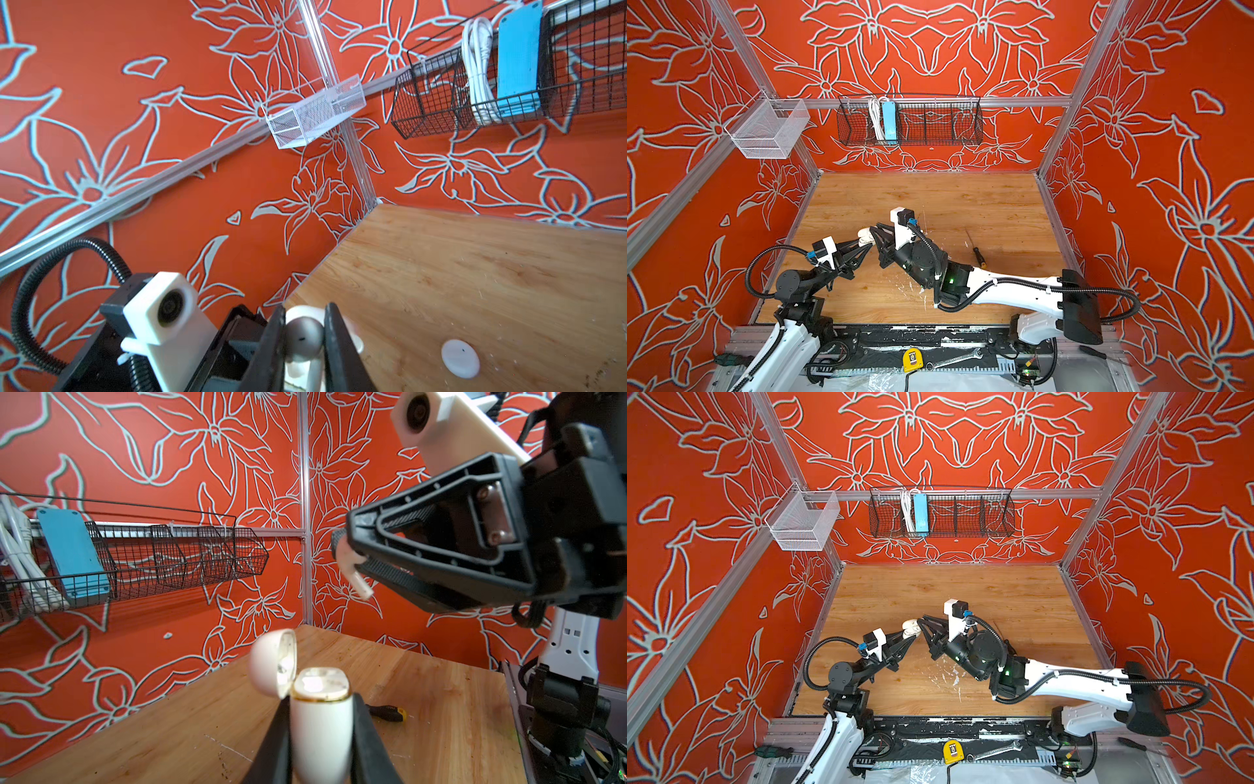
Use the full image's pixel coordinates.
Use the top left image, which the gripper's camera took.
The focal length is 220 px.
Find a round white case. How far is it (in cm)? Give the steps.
Location: (460, 359)
Opposite edges: (446, 367), (475, 351)
Span in pixels = sqrt((475 - 446)^2 + (367 - 351)^2) = 33 px
True span ≈ 5.0 cm
Depth = focal length * true span / span in pixels = 220 * 5.0 / 33 = 33.3 cm
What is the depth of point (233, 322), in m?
0.189
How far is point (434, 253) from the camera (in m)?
0.549
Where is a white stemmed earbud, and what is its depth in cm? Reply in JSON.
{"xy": [303, 333], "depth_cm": 7.7}
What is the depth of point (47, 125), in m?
0.390
